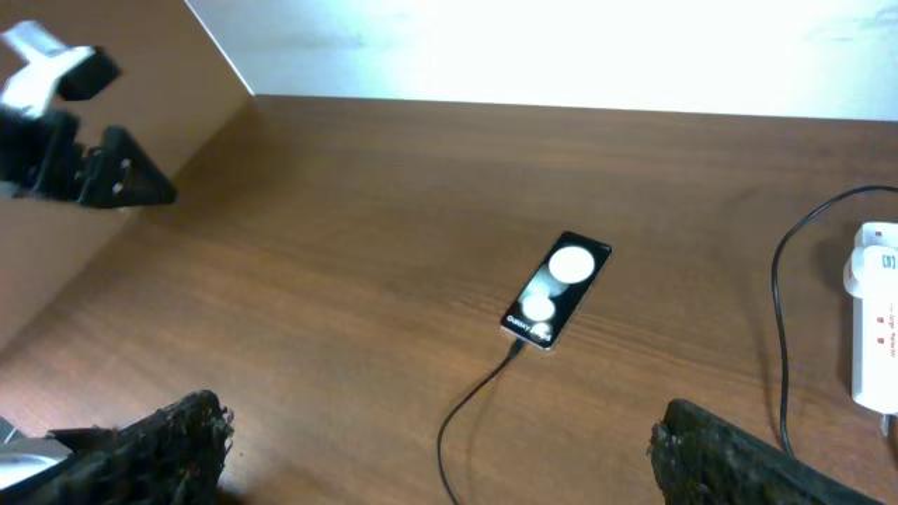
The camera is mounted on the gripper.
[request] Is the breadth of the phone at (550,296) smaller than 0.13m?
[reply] yes
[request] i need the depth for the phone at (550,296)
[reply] 0.56m
